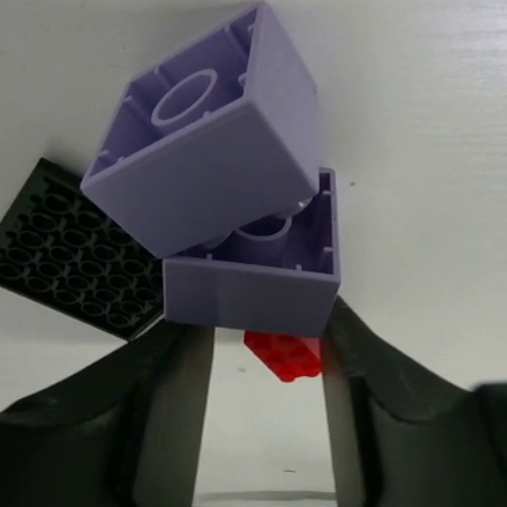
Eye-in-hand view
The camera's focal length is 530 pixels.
Operator: side-to-side offset of the red lego from fingertips
Report lengths in meters.
Robot: right by 0.007 metres
